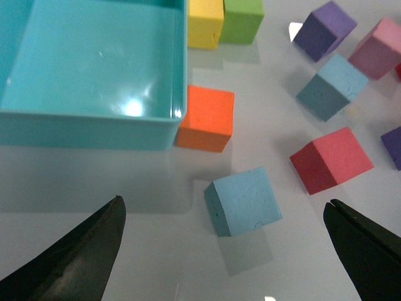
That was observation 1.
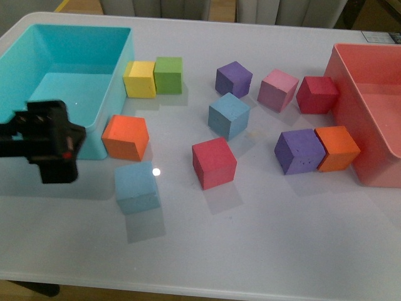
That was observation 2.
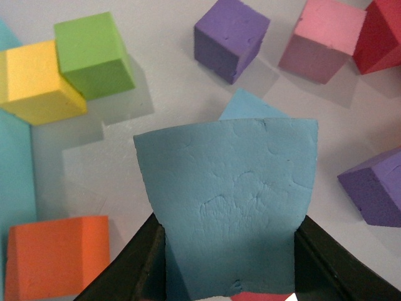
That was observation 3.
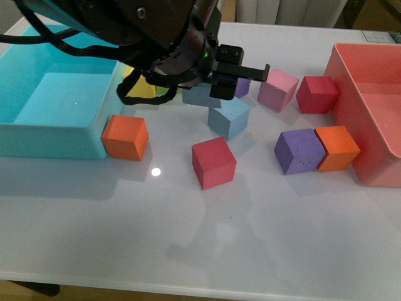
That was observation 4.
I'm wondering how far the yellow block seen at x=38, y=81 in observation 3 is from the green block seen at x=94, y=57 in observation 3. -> about 5.7 cm
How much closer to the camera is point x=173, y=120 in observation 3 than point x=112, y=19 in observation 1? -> 10.2 cm
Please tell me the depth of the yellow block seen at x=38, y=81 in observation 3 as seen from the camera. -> about 23.5 cm
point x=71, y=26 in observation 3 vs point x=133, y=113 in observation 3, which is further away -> point x=133, y=113 in observation 3
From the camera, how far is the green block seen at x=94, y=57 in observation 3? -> about 24.1 cm
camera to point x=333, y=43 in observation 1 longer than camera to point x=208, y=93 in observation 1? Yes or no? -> yes
